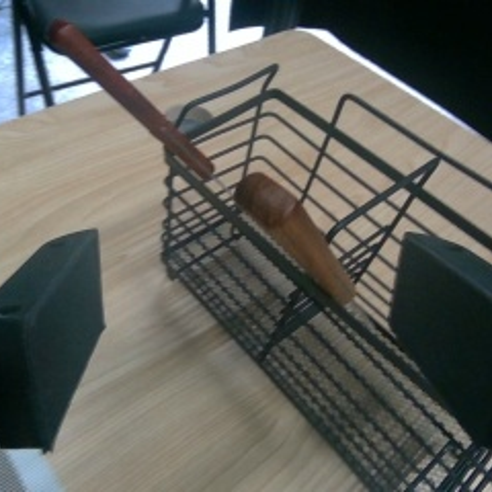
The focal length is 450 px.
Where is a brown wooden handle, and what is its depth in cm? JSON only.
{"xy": [70, 42], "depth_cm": 16.3}
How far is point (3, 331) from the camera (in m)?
0.064
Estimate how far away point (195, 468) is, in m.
0.243
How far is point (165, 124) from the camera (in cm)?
19.9
